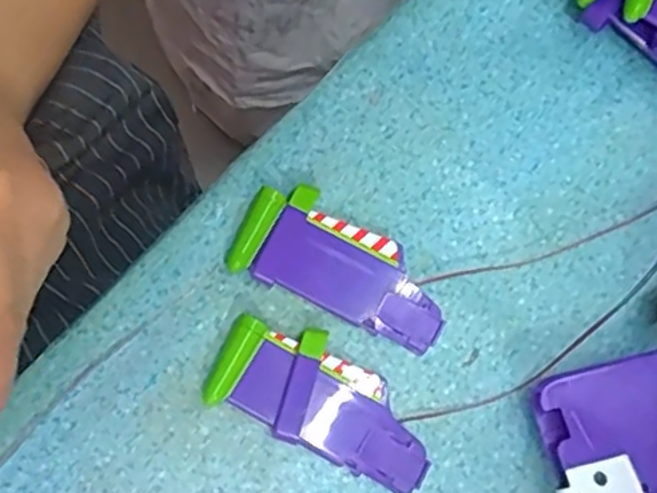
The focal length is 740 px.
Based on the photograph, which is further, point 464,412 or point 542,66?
point 542,66

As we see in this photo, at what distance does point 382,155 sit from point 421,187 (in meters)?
0.022

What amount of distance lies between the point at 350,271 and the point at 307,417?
62 mm

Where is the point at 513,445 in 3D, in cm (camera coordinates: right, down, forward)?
(7.3, 7.9, 30.4)

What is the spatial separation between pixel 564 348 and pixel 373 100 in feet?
0.438

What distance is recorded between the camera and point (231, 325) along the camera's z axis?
0.303m

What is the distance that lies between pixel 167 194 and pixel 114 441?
189 millimetres

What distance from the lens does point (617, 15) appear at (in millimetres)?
340

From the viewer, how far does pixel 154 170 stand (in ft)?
1.378

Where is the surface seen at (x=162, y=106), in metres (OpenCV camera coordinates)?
(-0.097, -0.082, 0.427)

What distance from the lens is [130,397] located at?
0.288 meters

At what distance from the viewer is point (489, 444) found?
0.303m

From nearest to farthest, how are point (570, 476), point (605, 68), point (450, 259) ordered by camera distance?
point (570, 476)
point (450, 259)
point (605, 68)

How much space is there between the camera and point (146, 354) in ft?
0.965

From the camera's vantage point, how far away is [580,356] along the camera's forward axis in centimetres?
31.8

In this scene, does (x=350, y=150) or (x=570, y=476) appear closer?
(x=570, y=476)

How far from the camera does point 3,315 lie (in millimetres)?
203

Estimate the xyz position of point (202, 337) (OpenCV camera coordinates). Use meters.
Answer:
(-0.052, 0.037, 0.299)

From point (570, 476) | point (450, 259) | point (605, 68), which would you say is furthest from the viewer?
point (605, 68)

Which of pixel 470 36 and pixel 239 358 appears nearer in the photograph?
pixel 239 358

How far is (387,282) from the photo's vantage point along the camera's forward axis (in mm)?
308

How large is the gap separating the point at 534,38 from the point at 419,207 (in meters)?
0.102
